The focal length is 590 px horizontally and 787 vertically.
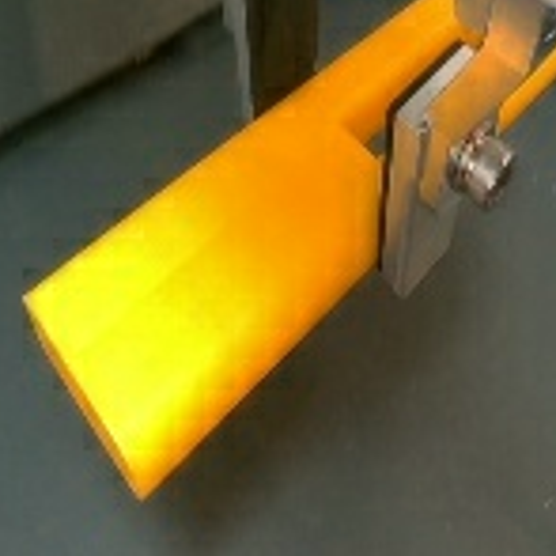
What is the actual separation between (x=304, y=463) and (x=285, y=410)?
1.3cm

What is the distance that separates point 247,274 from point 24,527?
0.076 metres

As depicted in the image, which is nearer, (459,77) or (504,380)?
(459,77)

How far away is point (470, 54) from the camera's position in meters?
0.119

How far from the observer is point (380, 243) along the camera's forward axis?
0.143 meters

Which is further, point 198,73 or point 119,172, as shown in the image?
point 198,73

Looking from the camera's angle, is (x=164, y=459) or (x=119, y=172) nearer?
(x=164, y=459)

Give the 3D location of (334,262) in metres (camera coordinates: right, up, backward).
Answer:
(0.013, 0.003, -0.135)

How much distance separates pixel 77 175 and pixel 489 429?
148 mm

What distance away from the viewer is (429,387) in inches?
6.53

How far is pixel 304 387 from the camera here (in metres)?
0.167

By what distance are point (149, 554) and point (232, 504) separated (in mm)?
22

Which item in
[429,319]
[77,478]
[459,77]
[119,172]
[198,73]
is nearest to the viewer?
[459,77]

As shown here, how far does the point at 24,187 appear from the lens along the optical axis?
20.5cm

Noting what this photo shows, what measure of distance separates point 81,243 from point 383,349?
0.099 m

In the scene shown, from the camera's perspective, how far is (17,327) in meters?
0.178

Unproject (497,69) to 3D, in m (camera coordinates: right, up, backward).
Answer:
(0.044, 0.031, -0.115)

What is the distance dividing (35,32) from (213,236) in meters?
0.117

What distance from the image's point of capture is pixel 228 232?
13.5 centimetres

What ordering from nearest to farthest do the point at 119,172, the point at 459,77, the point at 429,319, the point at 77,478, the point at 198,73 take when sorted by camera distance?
the point at 459,77 → the point at 77,478 → the point at 429,319 → the point at 119,172 → the point at 198,73

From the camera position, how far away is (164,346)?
11.9 centimetres

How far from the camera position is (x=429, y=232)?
0.135m

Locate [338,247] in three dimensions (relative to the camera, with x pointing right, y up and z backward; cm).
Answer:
(1.4, 0.5, -13.5)
